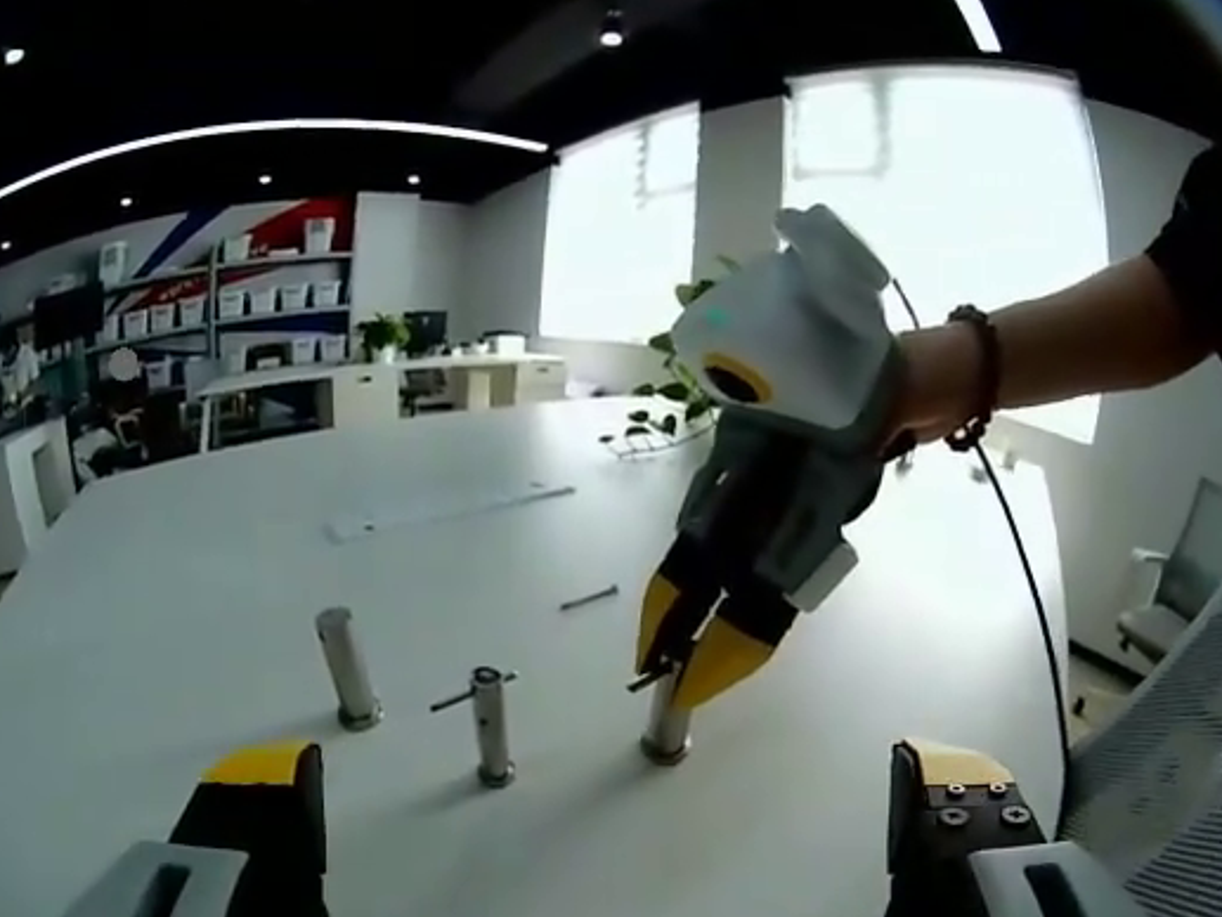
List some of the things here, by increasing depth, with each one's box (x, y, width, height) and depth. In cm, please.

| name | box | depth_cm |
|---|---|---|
| black bracelet | [945, 305, 57, 146] | 17.9 |
| silver metal cylinder | [470, 666, 45, 123] | 20.5 |
| silver metal cylinder | [641, 669, 49, 97] | 22.3 |
| silver metal cylinder | [314, 607, 69, 123] | 22.7 |
| white desk | [196, 352, 371, 102] | 252.5 |
| green potted plant | [357, 312, 54, 52] | 297.0 |
| black computer monitor | [404, 312, 43, 45] | 347.1 |
| white storage bin | [305, 217, 31, 38] | 386.3 |

